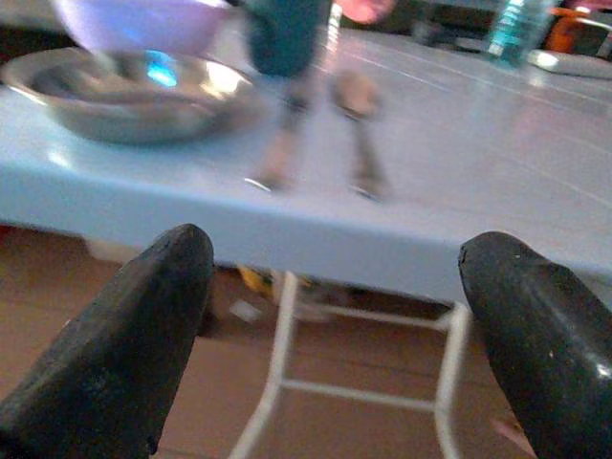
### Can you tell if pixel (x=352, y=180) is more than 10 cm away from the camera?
yep

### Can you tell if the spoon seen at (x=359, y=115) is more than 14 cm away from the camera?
yep

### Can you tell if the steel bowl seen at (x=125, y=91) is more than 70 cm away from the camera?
nope

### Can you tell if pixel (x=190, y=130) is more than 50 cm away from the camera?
nope

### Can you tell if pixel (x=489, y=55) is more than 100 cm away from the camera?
nope

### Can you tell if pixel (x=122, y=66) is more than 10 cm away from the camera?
yep

